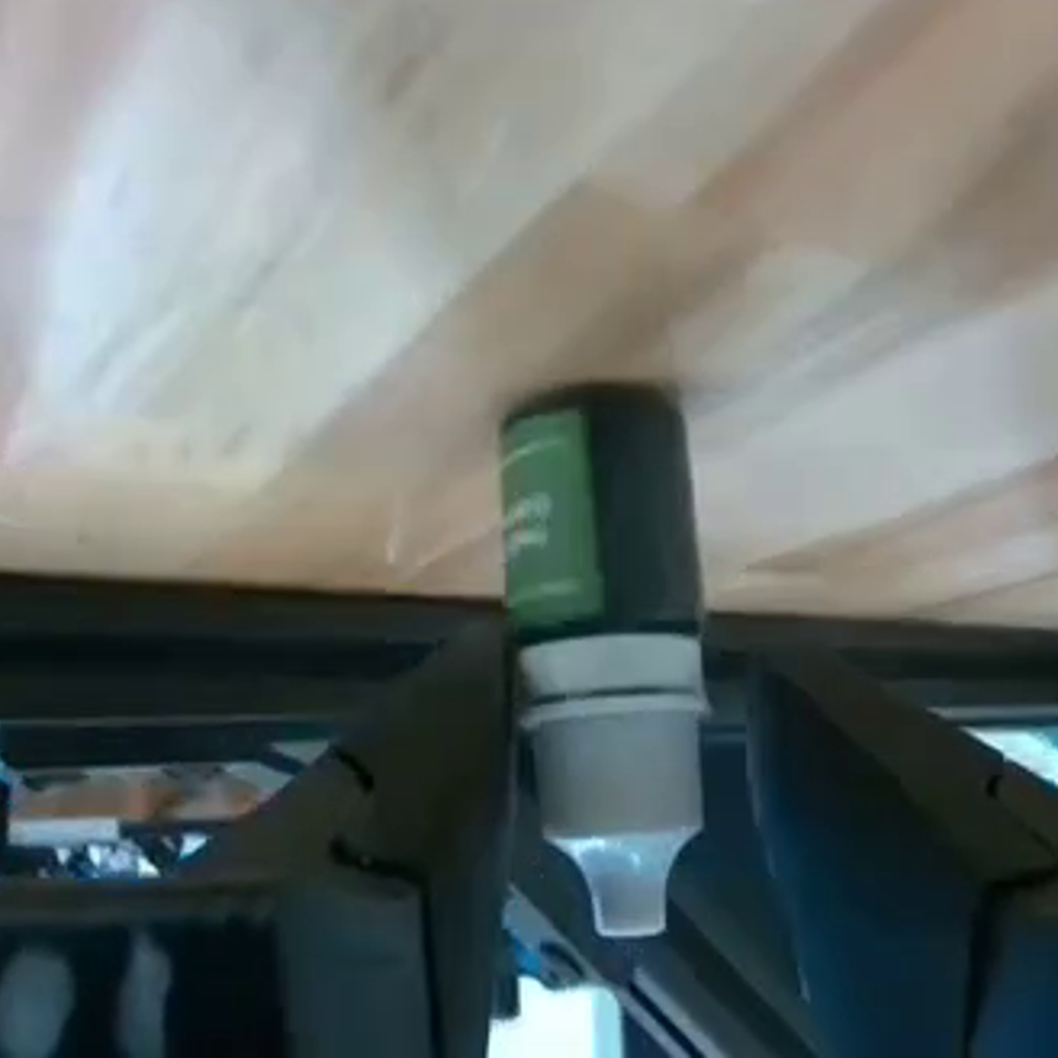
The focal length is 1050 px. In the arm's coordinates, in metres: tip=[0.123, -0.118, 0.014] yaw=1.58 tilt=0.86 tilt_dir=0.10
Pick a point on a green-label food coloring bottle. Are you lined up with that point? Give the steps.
Green-label food coloring bottle: at (596, 548)
Where the gripper would land if lowered vertically: (613, 451)
Offset right in the picture ≈ -0.005 m
Offset up in the picture ≈ 0.017 m (measured parallel to the ground, though from here the point appears below the landing spot)
Picture right, in the arm's axes = (cos(yaw), sin(yaw)) = (cos(1.58), sin(1.58)) = (-0.009, 1.000)
Picture up, in the arm's axes = (-sin(yaw), cos(yaw)) = (-1.000, -0.009)
Move = offset right × picture right + offset up × picture up = -0.005 × (-0.009, 1.000) + 0.017 × (-1.000, -0.009) = (-0.017, -0.005) m
Goal = tip + move = (0.123, -0.118) + (-0.017, -0.005) = (0.106, -0.123) m
Length of the move = √((-0.017)² + (-0.005)²) = 0.018 m
Lined up (within 0.02 m)? 0.018 < 0.02, so yes
